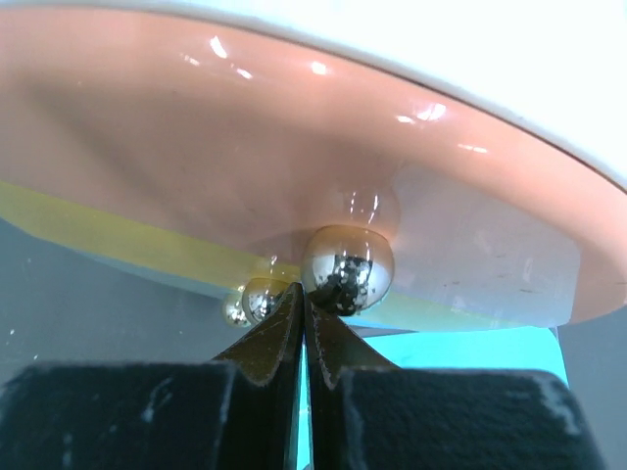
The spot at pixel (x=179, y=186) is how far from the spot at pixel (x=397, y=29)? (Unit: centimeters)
About 7 centimeters, straight-line.
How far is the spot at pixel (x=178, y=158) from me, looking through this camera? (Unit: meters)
That's 0.09 meters.
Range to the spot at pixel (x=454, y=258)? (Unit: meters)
Roughly 0.12 meters from the viewpoint.
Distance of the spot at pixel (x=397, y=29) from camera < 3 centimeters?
no
